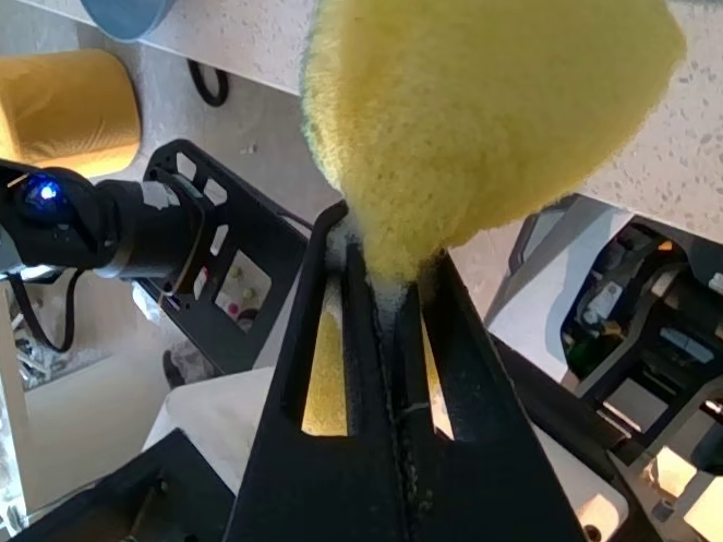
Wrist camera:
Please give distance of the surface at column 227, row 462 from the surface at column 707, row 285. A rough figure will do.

0.88 m

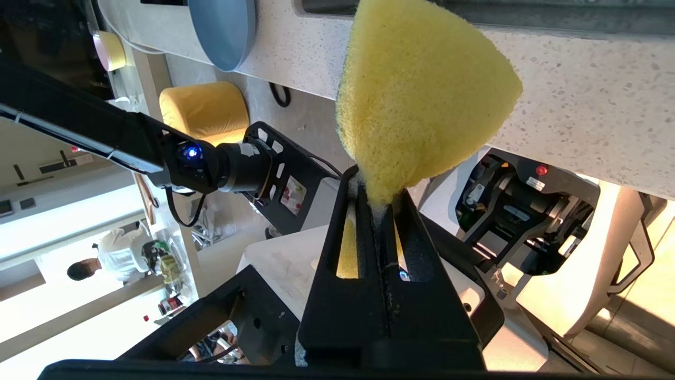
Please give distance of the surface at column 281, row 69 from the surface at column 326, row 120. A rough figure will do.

1.35 m

